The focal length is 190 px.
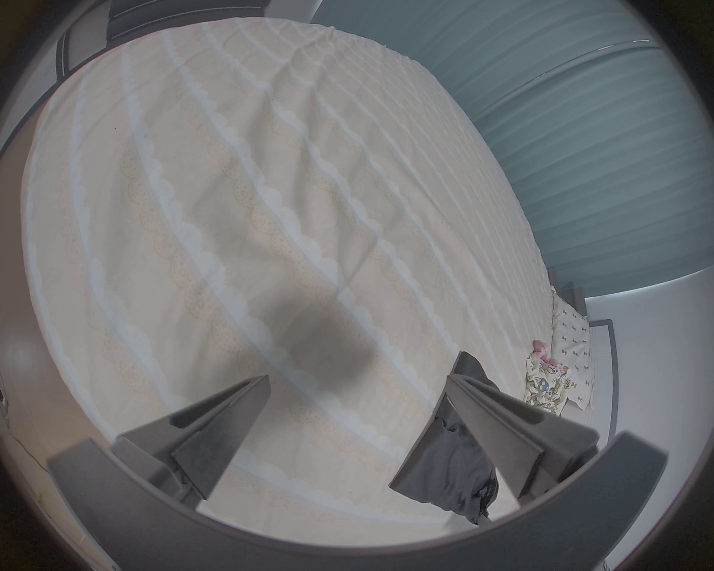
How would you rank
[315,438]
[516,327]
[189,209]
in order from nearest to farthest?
[189,209] < [315,438] < [516,327]

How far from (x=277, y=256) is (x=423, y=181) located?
10.26 inches

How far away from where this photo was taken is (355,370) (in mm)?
164

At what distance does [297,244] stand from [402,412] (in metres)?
0.200

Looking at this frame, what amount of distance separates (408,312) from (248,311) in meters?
0.159

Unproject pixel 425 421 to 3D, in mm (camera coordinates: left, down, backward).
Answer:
(-85, 166, -198)

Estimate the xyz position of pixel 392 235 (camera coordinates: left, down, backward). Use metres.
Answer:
(-0.041, -0.058, -0.216)

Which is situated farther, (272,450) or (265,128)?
(265,128)

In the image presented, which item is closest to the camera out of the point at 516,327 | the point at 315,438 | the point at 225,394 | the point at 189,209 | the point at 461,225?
the point at 225,394

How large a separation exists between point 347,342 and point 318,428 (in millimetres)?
78

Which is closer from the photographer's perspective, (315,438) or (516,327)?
(315,438)

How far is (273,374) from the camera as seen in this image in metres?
0.128

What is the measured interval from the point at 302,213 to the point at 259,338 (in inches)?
4.36

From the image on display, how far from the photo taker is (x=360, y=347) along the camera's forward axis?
0.171 m

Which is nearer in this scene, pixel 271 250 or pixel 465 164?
pixel 271 250

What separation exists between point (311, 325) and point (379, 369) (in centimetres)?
8.0

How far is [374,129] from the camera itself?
0.796 feet

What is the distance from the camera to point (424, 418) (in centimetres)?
19.8

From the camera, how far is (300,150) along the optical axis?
0.170 metres

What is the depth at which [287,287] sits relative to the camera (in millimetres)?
146

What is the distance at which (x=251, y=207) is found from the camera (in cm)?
13.8

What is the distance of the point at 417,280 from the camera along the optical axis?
225mm

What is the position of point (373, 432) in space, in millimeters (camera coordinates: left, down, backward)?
(-17, 144, -161)
